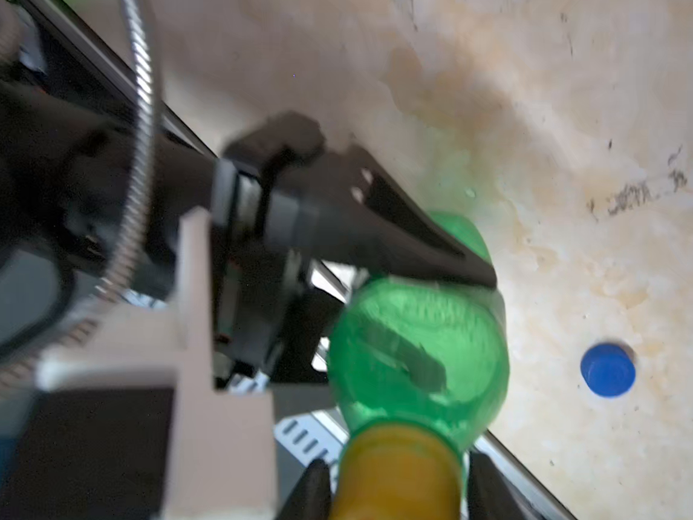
What's the fingertip-to-target distance if the target is the blue cap near (608,367), in inches? Number only.

8.8

In the gripper's own coordinates, how far up or down is the bottle near (418,354) from its approach axis, in inches? Number only. Count up as positive.

0.2

Teleop check — nudging the hand 1 inch forward, would it still be short of the bottle near (418,354)? (Y/N)

Y

Sideways move to line up with the bottle near (418,354), please. In inches, please. Number only. Use signs: + is right.

0.2

